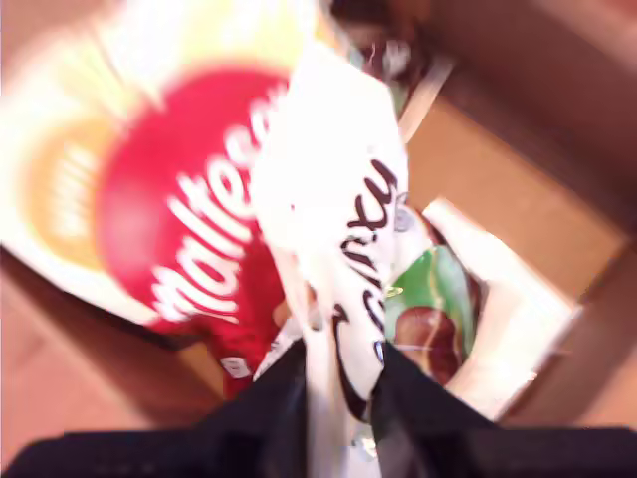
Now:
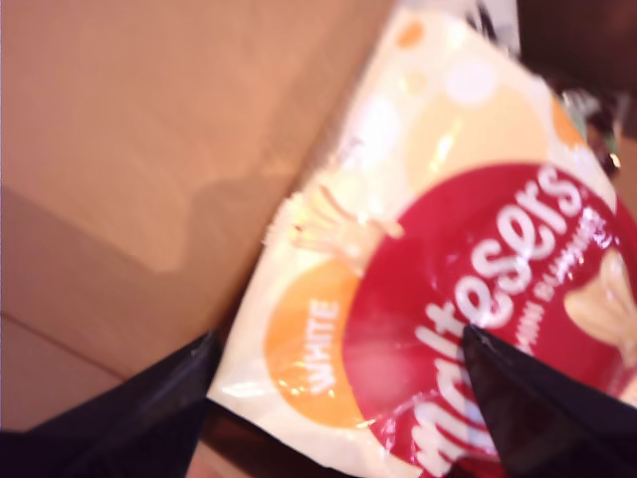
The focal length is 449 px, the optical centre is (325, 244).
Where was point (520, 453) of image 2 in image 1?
on the gripper
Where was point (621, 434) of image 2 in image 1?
on the gripper
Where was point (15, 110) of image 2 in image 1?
out of view
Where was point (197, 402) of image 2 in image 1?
on the gripper
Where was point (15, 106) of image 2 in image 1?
out of view
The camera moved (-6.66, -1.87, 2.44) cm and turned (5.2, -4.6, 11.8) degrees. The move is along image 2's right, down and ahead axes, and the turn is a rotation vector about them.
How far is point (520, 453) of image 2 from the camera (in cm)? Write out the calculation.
In image 1: it moves with the camera, so can't triangulate
Depth ≈ 10.1 cm
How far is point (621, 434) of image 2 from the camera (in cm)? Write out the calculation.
In image 1: it moves with the camera, so can't triangulate
Depth ≈ 7.3 cm
